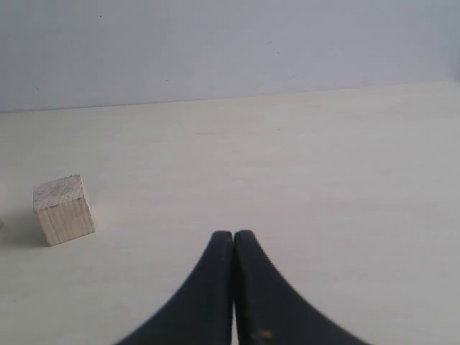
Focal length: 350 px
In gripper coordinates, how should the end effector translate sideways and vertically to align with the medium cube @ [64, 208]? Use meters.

0.169 m to the left and 0.104 m down

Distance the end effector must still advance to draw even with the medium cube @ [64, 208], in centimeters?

About 23.0 cm

